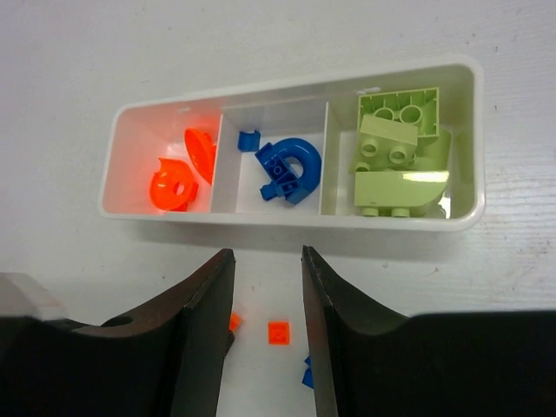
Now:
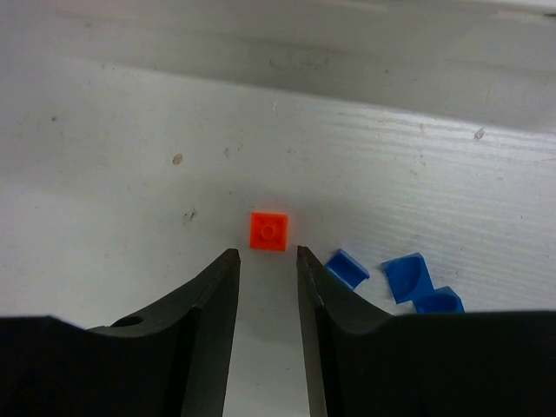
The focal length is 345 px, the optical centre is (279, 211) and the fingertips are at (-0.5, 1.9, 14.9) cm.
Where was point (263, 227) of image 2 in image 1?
[275, 331]
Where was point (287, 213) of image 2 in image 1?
[288, 321]
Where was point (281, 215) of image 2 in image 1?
[284, 322]
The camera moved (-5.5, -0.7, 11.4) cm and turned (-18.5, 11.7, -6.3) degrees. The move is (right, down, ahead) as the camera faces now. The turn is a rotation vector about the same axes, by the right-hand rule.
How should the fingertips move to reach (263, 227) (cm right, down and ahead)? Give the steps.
In image 1: (275, 331)
Lens distortion: small
Corrected for the turn = (275, 331) rotated by (18.5, -11.7, 6.3) degrees = (198, 211)
Disparity in x = 198 - 263 = -65 px
Pixels from centre = 198 - 279 = -81 px
Depth = (focal length × move right - pixels from centre × move ahead) / disparity = (345 × (-5.5) - (-81) × 11.4) / (-65) = (-1897.5 - (-923.4)) / (-65) = -974.1 / (-65) = 15.0 cm
Right of the camera = (x - centre x) × depth / focal length = (263 - 279) × 15.0 / 345 = -0.7 cm
Down from the camera = (y - centre y) × depth / focal length = (227 - 211) × 15.0 / 345 = 0.7 cm
From the fingertips = (right, down, depth) - fingertips = (-0.7, 0.7, 15.0) - (-0.5, 1.9, 14.9) = (-0.2, -1.2, 0.1) cm
Would closing now pinch that exact spot? maybe
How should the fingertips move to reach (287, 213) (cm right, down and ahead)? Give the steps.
In image 1: (288, 321)
Lens distortion: small
Corrected for the turn = (288, 321) rotated by (18.5, -11.7, 6.3) degrees = (212, 203)
Disparity in x = 212 - 287 = -75 px
Pixels from centre = 212 - 279 = -67 px
Depth = (focal length × move right - pixels from centre × move ahead) / disparity = (345 × (-5.5) - (-67) × 11.4) / (-75) = (-1897.5 - (-763.8)) / (-75) = -1133.7 / (-75) = 15.1 cm
Right of the camera = (x - centre x) × depth / focal length = (287 - 279) × 15.1 / 345 = 0.4 cm
Down from the camera = (y - centre y) × depth / focal length = (213 - 211) × 15.1 / 345 = 0.1 cm
From the fingertips = (right, down, depth) - fingertips = (0.4, 0.1, 15.1) - (-0.5, 1.9, 14.9) = (0.9, -1.8, 0.2) cm
Would closing now pinch that exact spot? no
